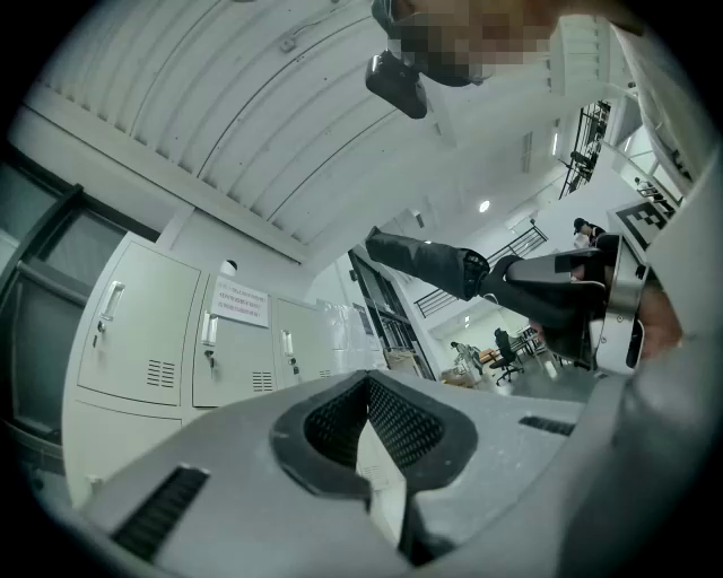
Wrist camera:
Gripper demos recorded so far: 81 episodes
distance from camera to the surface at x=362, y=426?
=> Approximately 0.093 m.
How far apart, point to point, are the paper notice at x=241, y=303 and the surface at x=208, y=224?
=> Approximately 0.982 m.
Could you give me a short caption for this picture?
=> Gripper's view of a workspace with lockers
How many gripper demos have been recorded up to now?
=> 81 episodes
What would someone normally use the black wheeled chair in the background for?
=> Sitting at a desk
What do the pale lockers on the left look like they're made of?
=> Painted metal
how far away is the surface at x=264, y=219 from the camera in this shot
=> Approximately 1.379 m.
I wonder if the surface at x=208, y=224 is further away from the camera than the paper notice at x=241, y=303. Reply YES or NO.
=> YES.
